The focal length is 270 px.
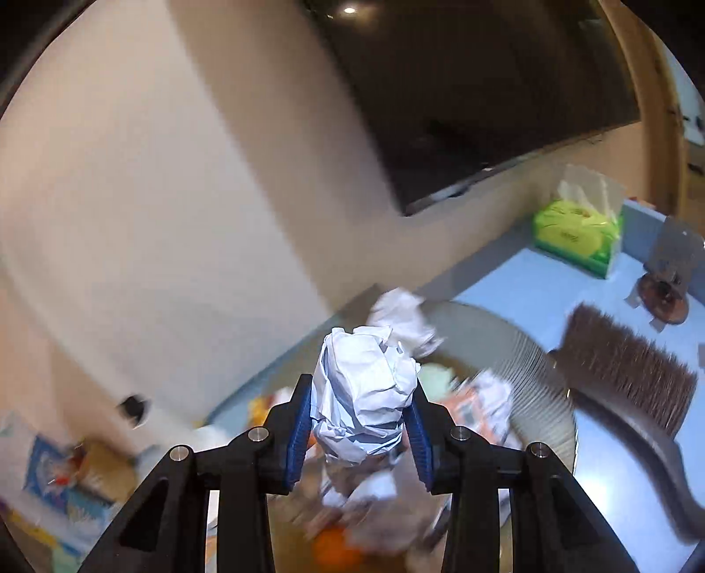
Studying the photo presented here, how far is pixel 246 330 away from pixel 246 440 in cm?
26.9

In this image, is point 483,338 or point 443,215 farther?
point 443,215

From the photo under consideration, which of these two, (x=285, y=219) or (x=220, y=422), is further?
(x=220, y=422)

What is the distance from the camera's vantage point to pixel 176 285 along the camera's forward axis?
0.839 ft

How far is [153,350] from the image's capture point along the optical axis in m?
0.27

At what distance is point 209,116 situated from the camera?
0.19m

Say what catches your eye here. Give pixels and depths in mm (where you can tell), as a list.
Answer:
- dark brush (626, 379)
- ribbed basket (538, 379): 210 mm
- green tissue box (577, 234): 267 mm
- dark wall-mounted screen (476, 88)
- crumpled paper ball (361, 397): 98 mm

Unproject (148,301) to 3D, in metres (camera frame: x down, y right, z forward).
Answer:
(-0.008, -0.239, 0.246)

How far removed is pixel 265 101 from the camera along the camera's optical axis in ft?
0.67

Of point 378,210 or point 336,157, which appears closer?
point 336,157

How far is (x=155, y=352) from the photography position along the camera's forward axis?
0.27 metres

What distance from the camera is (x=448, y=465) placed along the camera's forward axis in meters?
0.07

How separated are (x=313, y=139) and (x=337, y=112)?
0.04 meters

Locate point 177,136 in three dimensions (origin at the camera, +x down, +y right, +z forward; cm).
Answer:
(-16.9, -17.6, 18.4)

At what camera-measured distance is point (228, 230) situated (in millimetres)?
258

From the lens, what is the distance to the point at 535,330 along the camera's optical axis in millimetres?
262

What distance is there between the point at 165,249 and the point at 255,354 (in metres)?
0.18

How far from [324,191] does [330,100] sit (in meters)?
0.11
